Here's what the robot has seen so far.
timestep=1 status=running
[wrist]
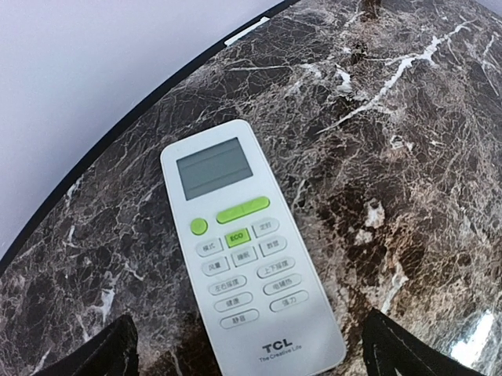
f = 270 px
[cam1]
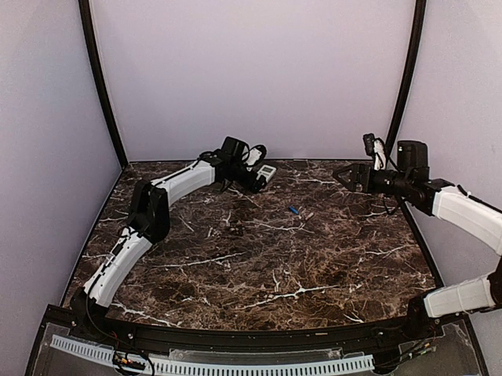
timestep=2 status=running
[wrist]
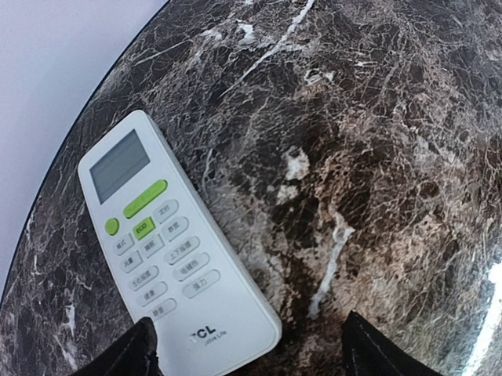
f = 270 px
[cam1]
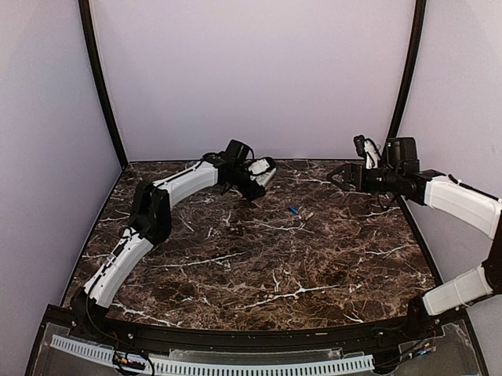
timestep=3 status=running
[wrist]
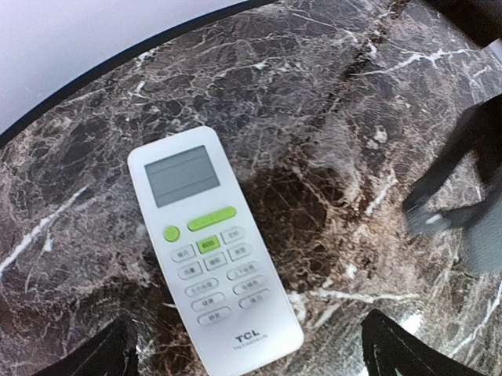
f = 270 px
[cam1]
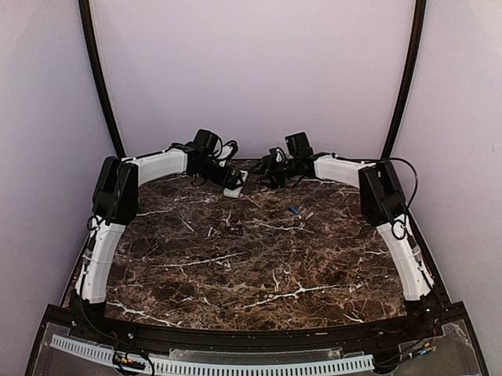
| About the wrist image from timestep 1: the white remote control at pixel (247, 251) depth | 11.8 cm |
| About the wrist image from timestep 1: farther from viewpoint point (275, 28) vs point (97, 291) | point (275, 28) |
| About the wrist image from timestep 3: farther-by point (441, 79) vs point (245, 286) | 10.4 cm |
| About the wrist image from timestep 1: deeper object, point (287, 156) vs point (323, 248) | point (287, 156) |
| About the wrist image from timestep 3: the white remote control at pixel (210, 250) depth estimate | 13.5 cm |
